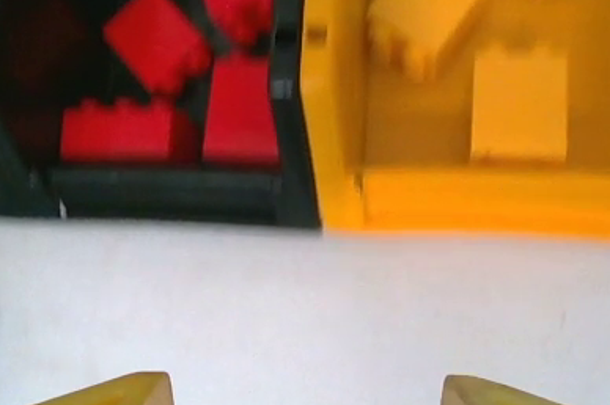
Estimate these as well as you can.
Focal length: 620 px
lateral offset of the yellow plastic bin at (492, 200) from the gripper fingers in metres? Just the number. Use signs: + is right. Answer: +0.062
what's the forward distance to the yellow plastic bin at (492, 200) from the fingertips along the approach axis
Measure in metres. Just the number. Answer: 0.114
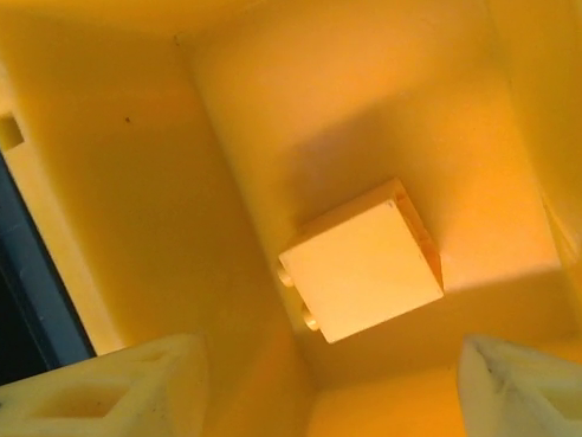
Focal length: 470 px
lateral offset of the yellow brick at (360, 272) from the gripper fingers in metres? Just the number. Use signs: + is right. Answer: +0.008
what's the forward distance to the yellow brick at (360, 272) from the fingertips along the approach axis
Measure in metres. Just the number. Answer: 0.041
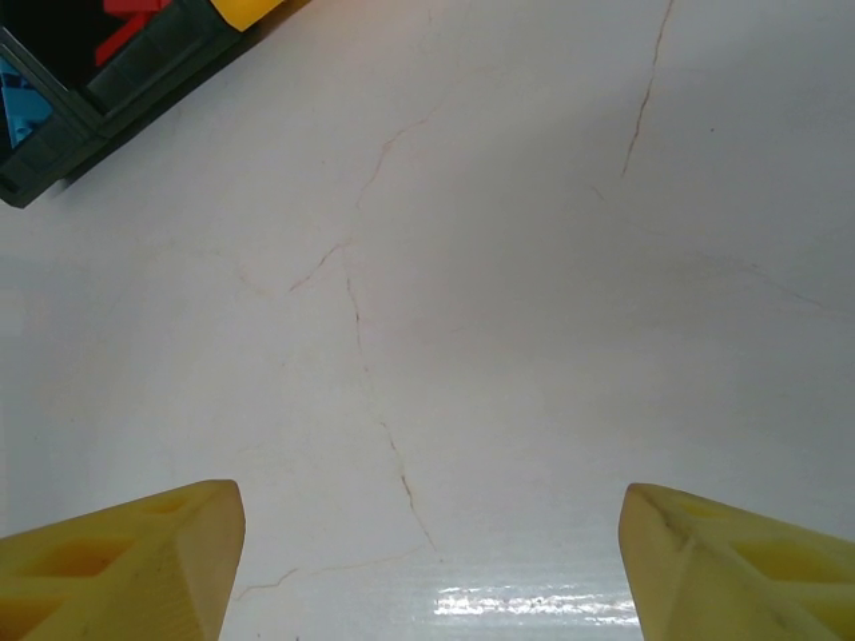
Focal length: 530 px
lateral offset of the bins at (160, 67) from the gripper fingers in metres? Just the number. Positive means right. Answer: -0.138
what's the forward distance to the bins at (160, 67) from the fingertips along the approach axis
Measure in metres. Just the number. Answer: 0.225
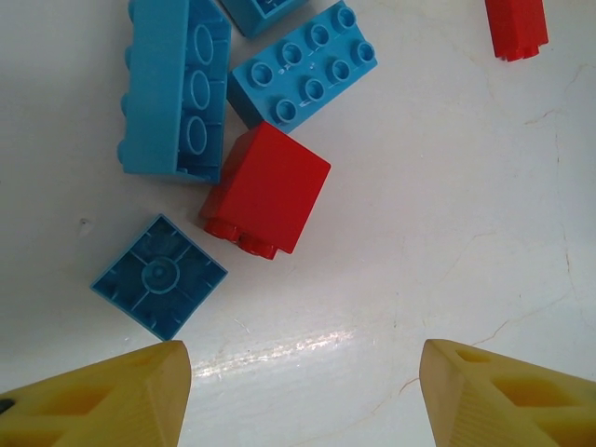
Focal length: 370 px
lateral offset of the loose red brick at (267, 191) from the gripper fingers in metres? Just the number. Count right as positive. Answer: -0.013
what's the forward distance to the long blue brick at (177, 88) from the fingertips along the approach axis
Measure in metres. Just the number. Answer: 0.049
